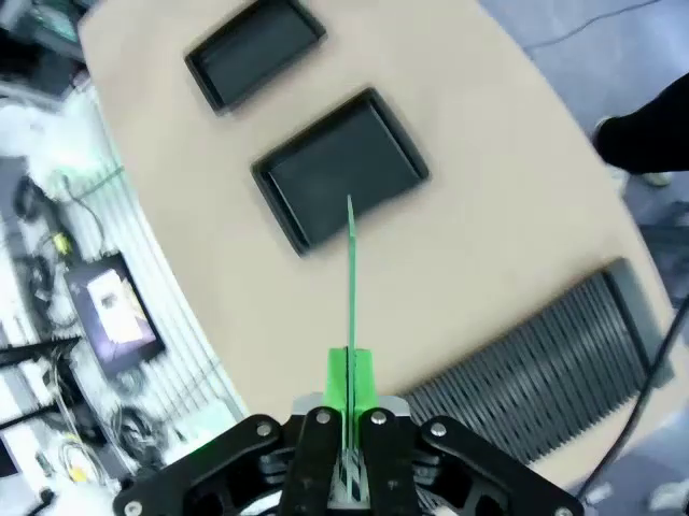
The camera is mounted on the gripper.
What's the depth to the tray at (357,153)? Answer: 48 cm
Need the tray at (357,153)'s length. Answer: 19 cm
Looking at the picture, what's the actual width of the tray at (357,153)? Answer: 13 cm
